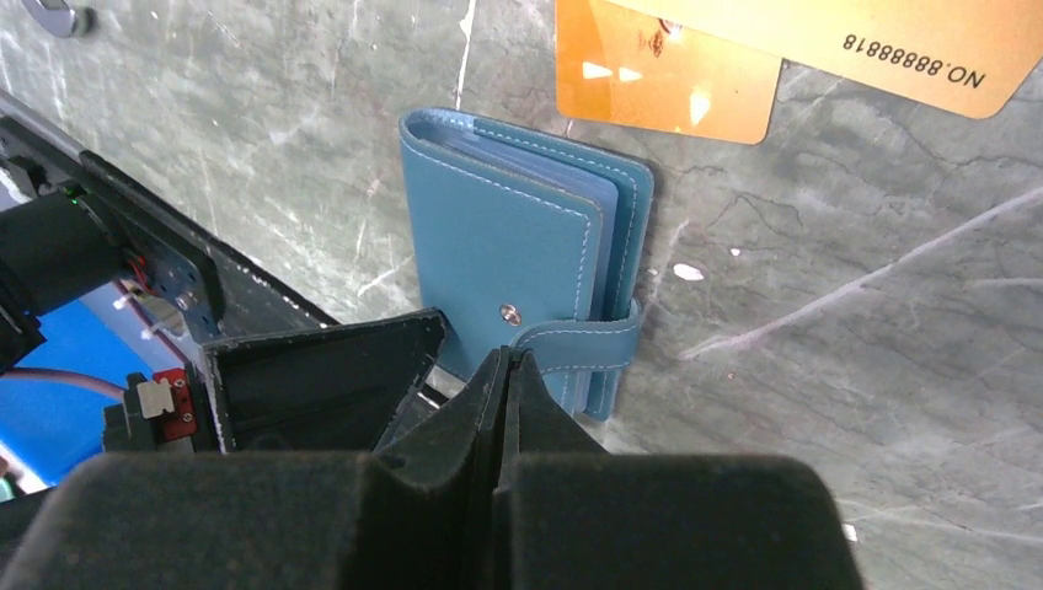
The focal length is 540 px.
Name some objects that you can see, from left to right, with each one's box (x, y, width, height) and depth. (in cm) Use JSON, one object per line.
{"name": "blue leather card holder", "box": [400, 108, 253, 312], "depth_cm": 14.9}
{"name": "orange card", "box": [556, 0, 225, 144], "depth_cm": 13.0}
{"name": "orange card", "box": [610, 0, 433, 118], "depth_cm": 9.7}

